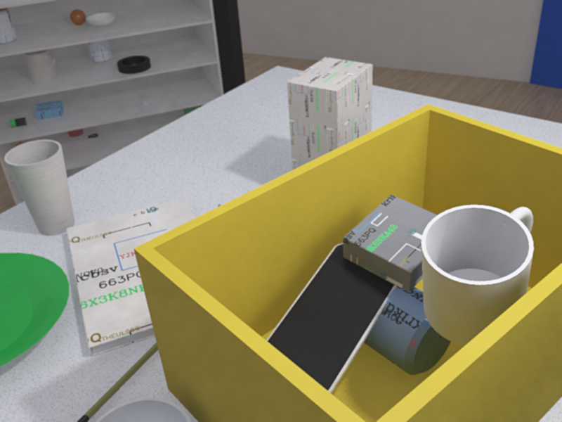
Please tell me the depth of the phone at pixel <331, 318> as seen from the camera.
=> 564 mm.
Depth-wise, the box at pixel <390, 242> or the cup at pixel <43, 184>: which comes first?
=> The box.
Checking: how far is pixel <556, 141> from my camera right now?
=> 960 mm.
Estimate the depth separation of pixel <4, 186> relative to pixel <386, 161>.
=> 1590 mm.
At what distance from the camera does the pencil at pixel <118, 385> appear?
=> 597 mm.
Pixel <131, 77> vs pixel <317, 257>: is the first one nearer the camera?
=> No.
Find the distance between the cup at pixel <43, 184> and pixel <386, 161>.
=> 430 mm.
